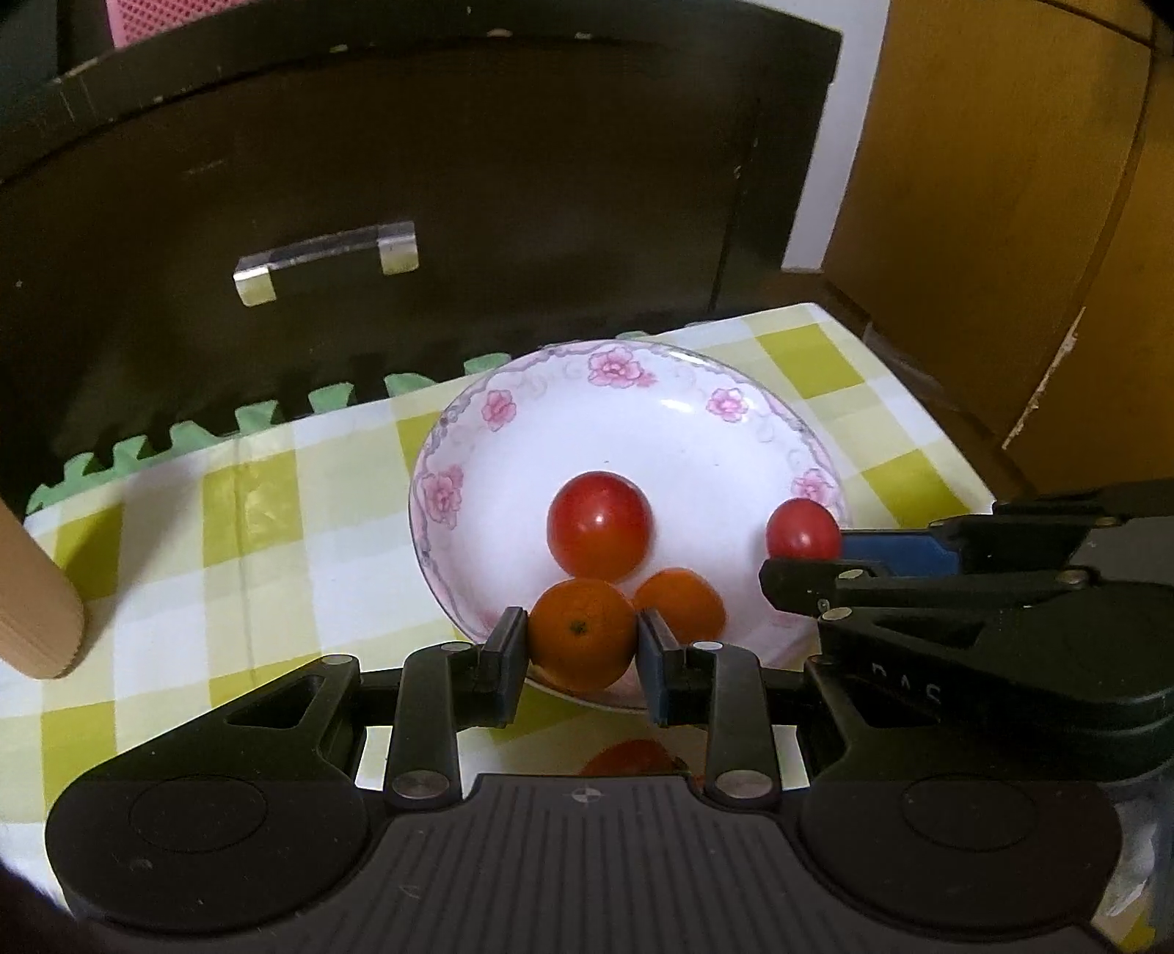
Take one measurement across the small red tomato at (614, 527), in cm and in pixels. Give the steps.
Physical size ≈ 3.9 cm
Endpoints: (548, 517), (651, 533)
Size in the image = √((651 - 548)² + (533 - 517)²) = 104 px
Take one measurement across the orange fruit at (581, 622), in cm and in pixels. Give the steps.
Physical size ≈ 3.2 cm
Endpoints: (581, 578), (581, 692)
Size in the image = 692 - 578 = 114 px
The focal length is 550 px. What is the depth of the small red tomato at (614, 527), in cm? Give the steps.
Distance from the camera = focal length · physical size / size in the image = 550 · 3.9 / 104 = 20.6 cm
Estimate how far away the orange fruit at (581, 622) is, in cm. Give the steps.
Distance from the camera = focal length · physical size / size in the image = 550 · 3.2 / 114 = 15.4 cm
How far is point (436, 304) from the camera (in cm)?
27.7
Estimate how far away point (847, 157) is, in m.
0.692
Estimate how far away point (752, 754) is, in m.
0.068
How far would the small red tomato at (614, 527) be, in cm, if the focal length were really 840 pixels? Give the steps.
Distance from the camera = focal length · physical size / size in the image = 840 · 3.9 / 104 = 31.5 cm
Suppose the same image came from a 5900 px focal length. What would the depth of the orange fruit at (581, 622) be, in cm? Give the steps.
Distance from the camera = focal length · physical size / size in the image = 5900 · 3.2 / 114 = 165.6 cm
